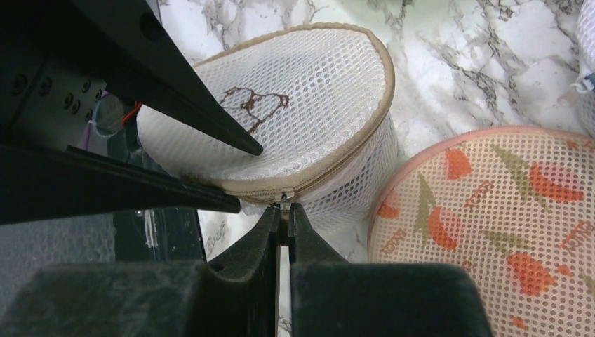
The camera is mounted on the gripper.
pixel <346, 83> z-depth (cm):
16
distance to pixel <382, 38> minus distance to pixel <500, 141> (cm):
11
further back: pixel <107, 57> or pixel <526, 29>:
pixel <526, 29>
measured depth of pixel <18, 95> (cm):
9
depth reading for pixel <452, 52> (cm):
27
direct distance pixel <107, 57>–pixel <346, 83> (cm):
11
